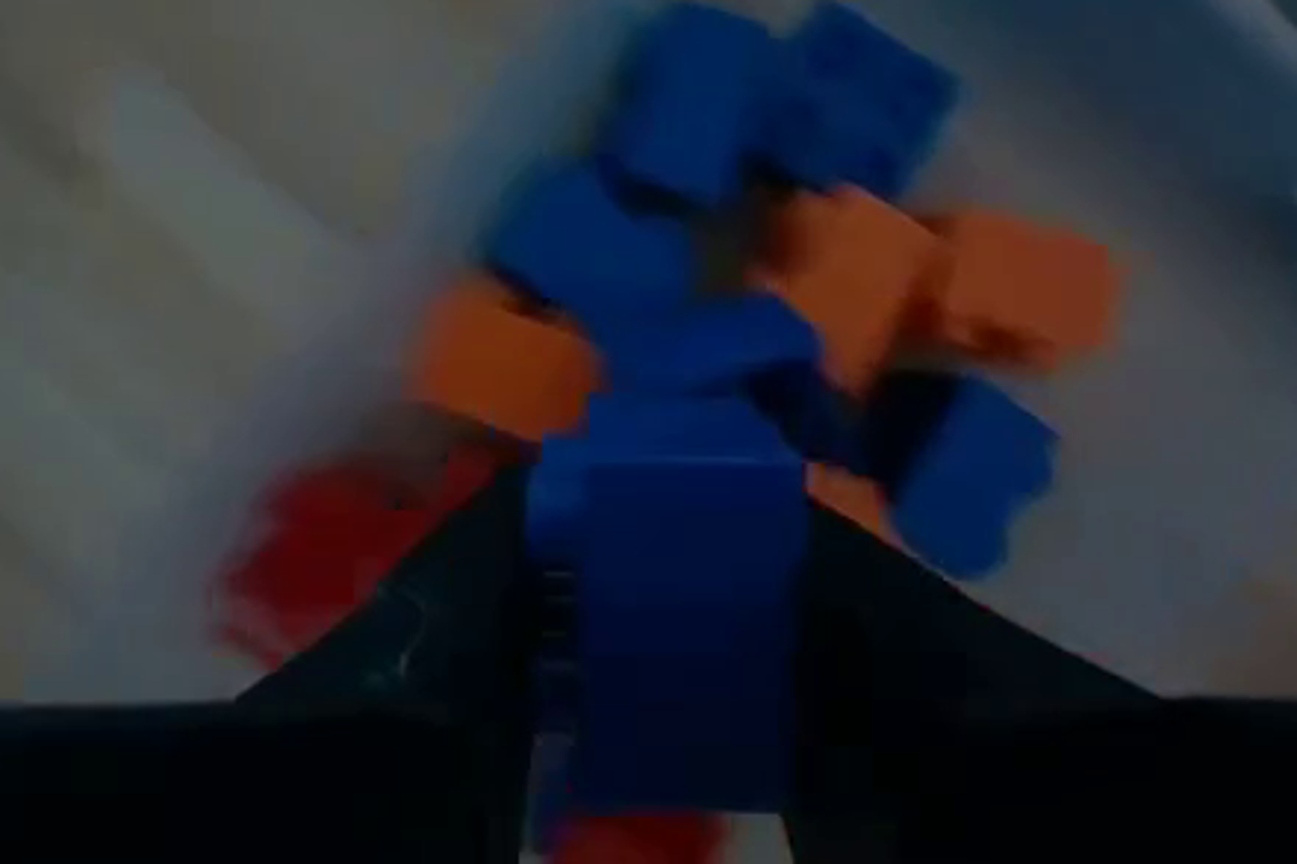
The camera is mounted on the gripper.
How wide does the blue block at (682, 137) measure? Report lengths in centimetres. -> 2.4cm
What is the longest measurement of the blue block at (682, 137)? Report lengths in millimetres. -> I'd guess 34mm.
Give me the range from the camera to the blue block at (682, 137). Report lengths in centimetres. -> Roughly 16.5cm from the viewpoint.
